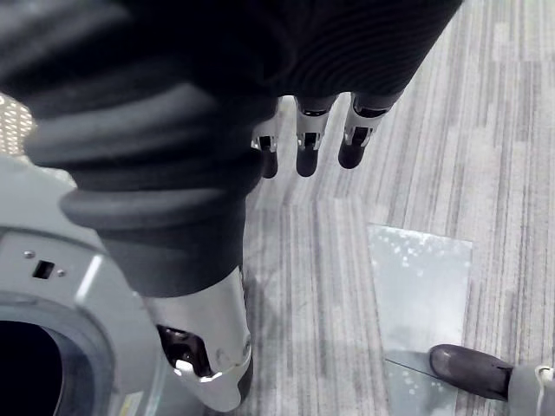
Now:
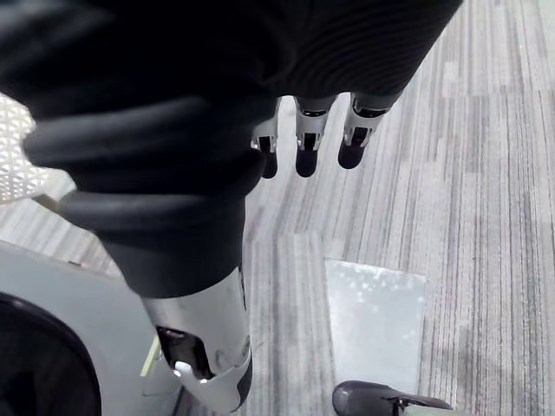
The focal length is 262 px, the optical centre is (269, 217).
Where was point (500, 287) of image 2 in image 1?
[546, 254]
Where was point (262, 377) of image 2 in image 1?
[307, 333]
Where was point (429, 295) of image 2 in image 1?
[476, 261]
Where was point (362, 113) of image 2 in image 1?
on the gripper
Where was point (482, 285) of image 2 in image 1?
[529, 252]
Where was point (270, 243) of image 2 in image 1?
[309, 207]
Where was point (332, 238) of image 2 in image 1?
[376, 203]
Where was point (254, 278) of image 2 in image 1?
[294, 241]
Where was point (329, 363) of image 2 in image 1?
[375, 322]
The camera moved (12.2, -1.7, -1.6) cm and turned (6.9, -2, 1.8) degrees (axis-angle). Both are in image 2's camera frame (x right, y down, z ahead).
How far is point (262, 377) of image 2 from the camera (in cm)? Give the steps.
In image 1: (307, 333)
Lens distortion: small
With the camera's turn undone = (307, 333) rotated by (-6.9, 2, -1.8) degrees = (324, 372)
Disparity in x = 324 - 262 = 62 px
Pixels from centre = 324 - 269 = 55 px
Depth = (focal length * move right - pixels from centre * move ahead) / disparity = (262 * 12.2 - 55 * (-1.6)) / 62 = (3196.4 - (-88)) / 62 = 3284.4 / 62 = 53.0 cm
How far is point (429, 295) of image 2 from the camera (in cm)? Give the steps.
In image 1: (476, 261)
Lens distortion: small
With the camera's turn undone = (476, 261) rotated by (-6.9, 2, -1.8) degrees = (499, 289)
Disparity in x = 499 - 429 = 70 px
Pixels from centre = 499 - 269 = 230 px
Depth = (focal length * move right - pixels from centre * move ahead) / disparity = (262 * 12.2 - 230 * (-1.6)) / 70 = (3196.4 - (-368)) / 70 = 3564.4 / 70 = 50.9 cm
